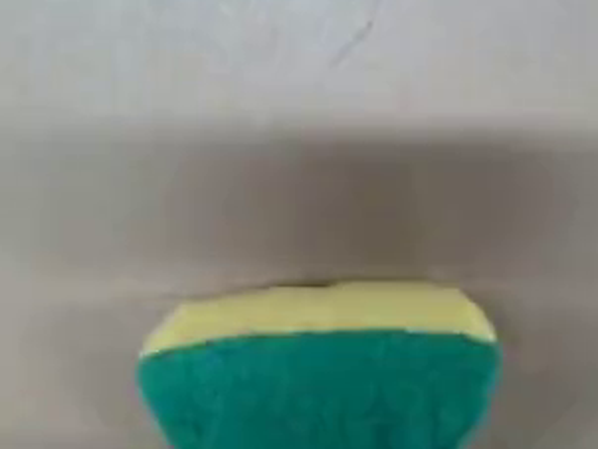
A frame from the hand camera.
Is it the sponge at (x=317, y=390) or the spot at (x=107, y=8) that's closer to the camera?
The sponge at (x=317, y=390).
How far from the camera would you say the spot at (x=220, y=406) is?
5.1 inches.
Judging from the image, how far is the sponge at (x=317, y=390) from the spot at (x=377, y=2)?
3.2 inches.
